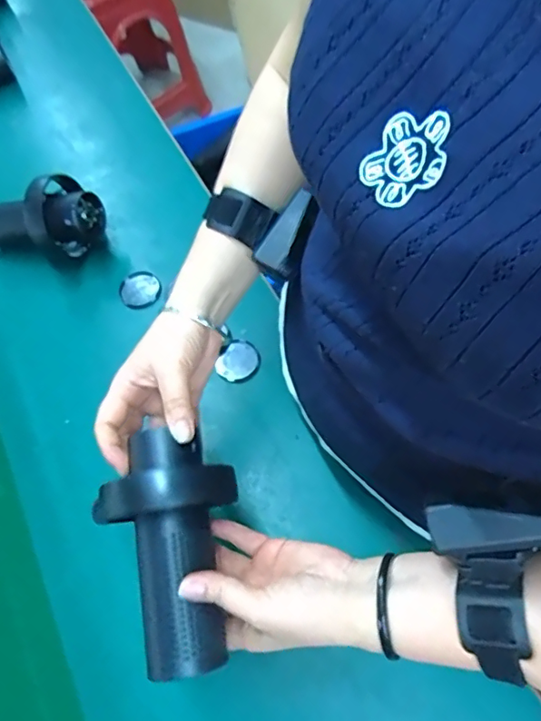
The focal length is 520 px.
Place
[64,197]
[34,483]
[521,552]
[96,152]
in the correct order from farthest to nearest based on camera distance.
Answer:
[96,152] > [64,197] > [34,483] > [521,552]

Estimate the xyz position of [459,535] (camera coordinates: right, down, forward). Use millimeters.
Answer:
(107, 99, 292)

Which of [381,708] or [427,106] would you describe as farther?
[381,708]

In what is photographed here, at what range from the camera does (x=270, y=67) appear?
0.404 metres

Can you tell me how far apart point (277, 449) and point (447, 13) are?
1.356 feet

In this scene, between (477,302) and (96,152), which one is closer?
(477,302)

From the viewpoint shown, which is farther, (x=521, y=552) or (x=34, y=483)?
(x=34, y=483)

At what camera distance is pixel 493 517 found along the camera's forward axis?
0.286 m

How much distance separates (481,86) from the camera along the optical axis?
0.180m

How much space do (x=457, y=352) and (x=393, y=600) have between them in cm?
19.1

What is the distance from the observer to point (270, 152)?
1.322 feet

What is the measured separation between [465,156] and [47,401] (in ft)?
1.685

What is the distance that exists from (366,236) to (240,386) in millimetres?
374

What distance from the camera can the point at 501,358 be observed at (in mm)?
177

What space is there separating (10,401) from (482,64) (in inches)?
21.68

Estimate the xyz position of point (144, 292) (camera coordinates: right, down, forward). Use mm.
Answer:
(-155, -83, 635)

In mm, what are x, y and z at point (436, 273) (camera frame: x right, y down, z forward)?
(60, -31, 187)

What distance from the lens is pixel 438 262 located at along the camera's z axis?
0.607 feet

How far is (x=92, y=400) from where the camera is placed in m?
0.583

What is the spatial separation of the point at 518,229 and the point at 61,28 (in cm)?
107.6

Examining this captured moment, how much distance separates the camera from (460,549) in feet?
0.965

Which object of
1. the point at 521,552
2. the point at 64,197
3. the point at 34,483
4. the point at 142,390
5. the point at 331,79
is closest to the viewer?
the point at 331,79

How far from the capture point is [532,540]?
0.924 feet
